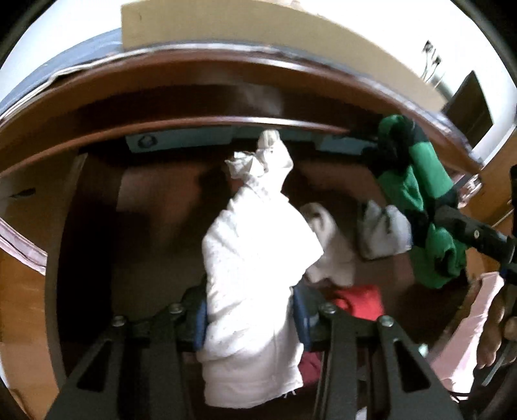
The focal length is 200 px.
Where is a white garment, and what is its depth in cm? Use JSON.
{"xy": [255, 265], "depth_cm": 9.1}
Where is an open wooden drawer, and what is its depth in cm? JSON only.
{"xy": [97, 226], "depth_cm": 12.9}
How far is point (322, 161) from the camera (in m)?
0.273
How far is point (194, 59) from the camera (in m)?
0.067
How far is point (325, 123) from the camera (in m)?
0.121
